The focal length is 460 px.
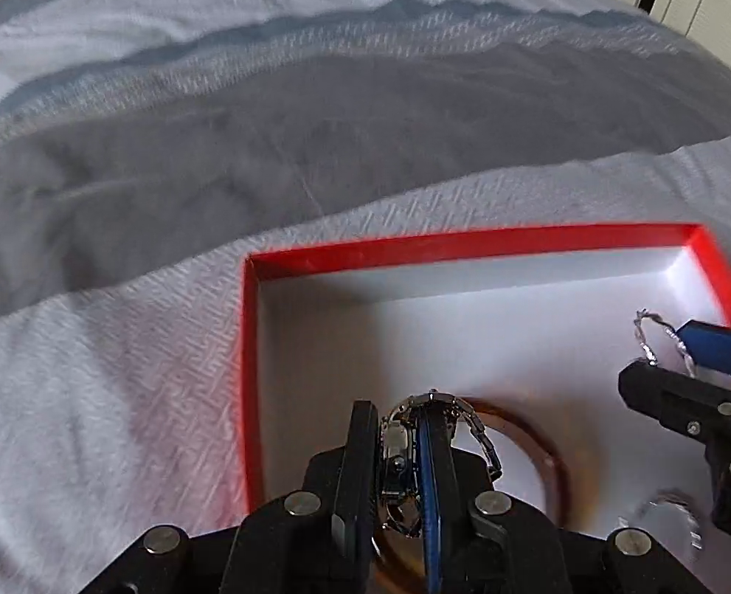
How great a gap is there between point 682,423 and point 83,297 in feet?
0.776

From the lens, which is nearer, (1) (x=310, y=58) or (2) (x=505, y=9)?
(1) (x=310, y=58)

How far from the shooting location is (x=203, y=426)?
0.153 metres

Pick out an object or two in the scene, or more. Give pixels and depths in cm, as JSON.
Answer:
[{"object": "watch", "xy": [402, 453], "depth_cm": 11.1}]

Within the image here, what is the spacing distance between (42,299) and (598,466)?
0.250 meters

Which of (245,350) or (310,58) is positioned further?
(310,58)

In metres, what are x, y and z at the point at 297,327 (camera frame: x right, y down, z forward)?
(-0.026, 0.012, 0.175)

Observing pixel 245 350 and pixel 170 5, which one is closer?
pixel 245 350

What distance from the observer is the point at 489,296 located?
18.8 cm

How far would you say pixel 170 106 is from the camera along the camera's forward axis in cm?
25.9

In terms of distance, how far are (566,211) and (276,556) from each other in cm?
20.8

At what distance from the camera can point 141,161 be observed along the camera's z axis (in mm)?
228

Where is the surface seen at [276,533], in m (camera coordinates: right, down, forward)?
(-0.016, 0.040, 0.069)

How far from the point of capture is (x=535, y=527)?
0.225ft

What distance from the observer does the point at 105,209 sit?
205 millimetres

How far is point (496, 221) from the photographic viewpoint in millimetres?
206

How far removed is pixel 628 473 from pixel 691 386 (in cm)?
5.4

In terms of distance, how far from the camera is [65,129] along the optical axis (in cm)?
24.5
